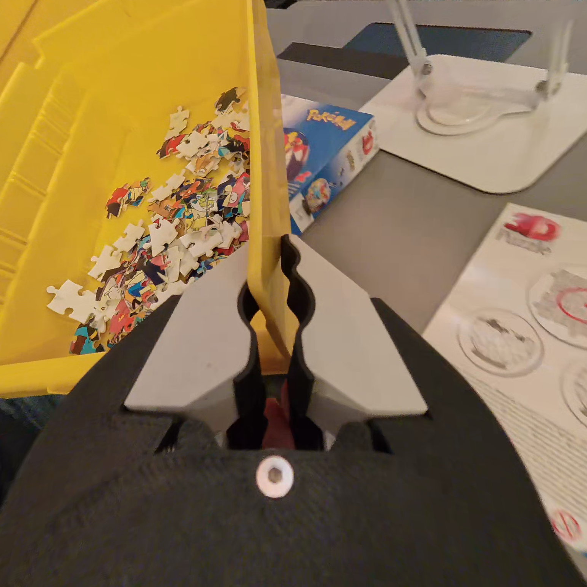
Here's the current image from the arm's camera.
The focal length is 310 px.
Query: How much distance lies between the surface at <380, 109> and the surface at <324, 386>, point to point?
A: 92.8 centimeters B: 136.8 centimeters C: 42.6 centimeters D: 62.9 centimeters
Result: C
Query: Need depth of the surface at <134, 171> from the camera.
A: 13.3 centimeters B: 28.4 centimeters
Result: B
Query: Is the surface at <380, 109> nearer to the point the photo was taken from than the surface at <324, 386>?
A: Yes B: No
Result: B
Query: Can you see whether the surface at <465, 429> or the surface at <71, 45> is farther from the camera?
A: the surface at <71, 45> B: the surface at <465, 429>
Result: A
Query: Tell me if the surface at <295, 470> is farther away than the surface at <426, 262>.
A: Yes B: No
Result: B
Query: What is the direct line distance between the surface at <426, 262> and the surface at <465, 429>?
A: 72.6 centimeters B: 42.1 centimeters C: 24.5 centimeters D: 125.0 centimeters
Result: C
